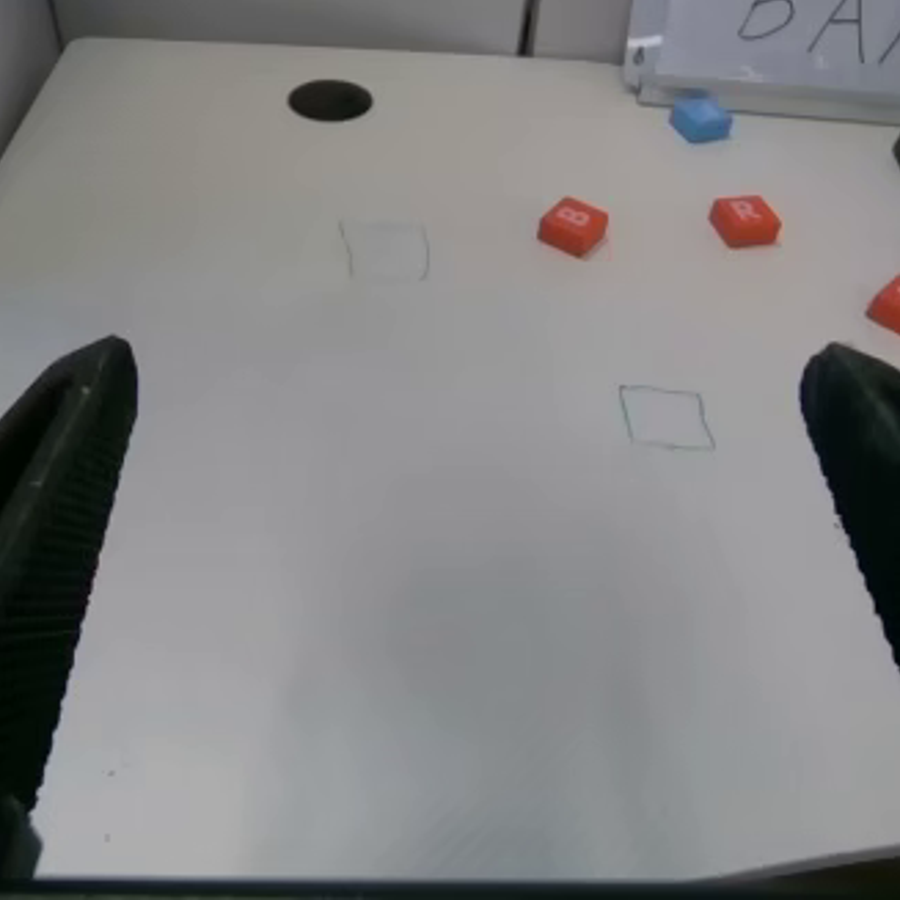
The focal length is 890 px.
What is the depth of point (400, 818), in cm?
29.3
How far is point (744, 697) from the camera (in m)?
0.329
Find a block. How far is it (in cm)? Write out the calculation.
Position in the image: (744, 221)
Opposite edges: (711, 221), (780, 221)
Size in the image = 780 − 711 = 69 px
True size ≈ 3.9 cm
Distance from the camera = focal length × true size / size in the image = 890 × 3.9 / 69 = 50.3 cm
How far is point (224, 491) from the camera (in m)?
0.384
